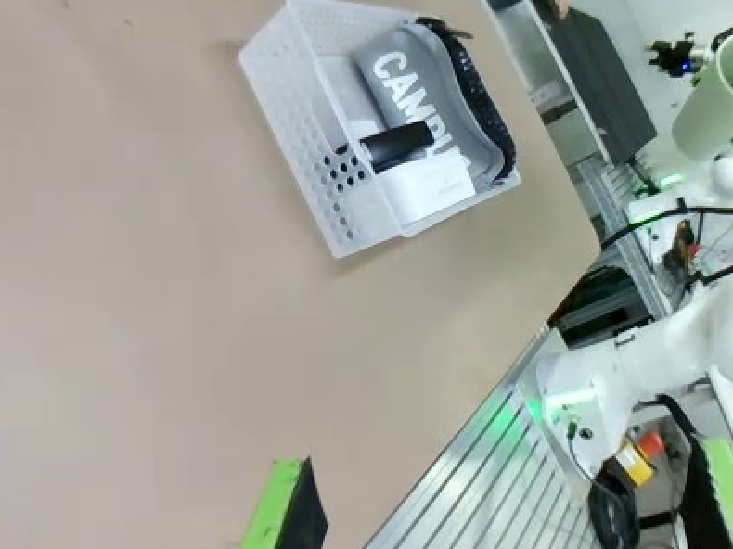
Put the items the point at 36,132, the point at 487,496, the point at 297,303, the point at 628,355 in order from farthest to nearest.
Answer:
the point at 628,355 → the point at 487,496 → the point at 297,303 → the point at 36,132

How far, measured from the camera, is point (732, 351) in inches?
31.30

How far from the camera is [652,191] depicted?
197.3 centimetres

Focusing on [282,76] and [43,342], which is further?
[282,76]

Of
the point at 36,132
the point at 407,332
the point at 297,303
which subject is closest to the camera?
the point at 36,132

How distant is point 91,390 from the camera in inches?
13.62

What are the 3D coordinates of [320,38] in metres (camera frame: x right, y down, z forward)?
(-0.047, -0.220, 0.602)

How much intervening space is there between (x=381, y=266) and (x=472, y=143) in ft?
0.590

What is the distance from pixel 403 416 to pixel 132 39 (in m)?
0.361

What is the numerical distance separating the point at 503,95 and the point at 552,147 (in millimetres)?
153

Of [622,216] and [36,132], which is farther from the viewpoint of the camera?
[622,216]

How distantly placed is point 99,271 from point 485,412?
63.0 centimetres

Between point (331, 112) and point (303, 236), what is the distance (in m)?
0.100

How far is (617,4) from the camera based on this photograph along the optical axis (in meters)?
2.698

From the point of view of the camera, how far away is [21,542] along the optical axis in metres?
0.281

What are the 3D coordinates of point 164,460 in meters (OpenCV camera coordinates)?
(-0.117, 0.105, 0.363)

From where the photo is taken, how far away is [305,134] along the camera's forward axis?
0.524 m

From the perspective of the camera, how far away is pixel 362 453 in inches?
19.24

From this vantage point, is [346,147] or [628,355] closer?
[346,147]

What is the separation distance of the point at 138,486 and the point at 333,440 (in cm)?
16.2

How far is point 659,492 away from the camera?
1.153 metres

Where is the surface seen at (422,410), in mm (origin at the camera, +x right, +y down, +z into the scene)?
(46, 116, 561)

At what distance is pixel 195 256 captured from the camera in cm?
43.9
